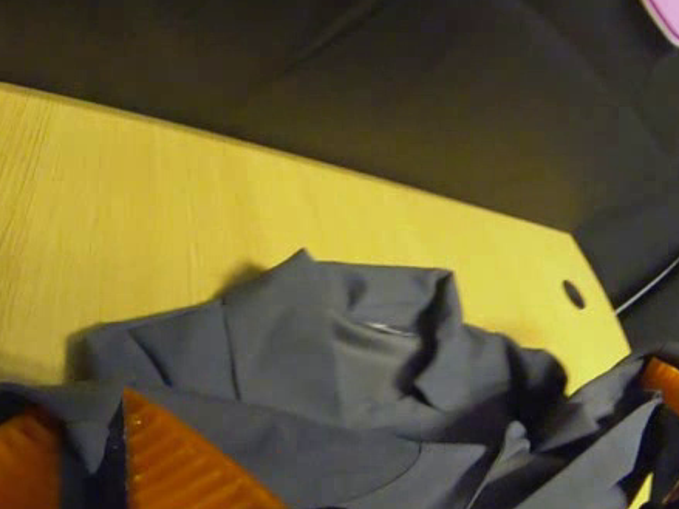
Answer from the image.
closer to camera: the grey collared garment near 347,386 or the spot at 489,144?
The grey collared garment near 347,386.
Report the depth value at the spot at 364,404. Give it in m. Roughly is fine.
~0.33 metres.
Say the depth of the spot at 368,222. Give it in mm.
~447 millimetres.
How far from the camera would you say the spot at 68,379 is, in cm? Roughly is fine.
~21 centimetres.
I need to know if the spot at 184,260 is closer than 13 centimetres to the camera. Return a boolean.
False
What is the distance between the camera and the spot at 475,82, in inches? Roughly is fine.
~15 inches.
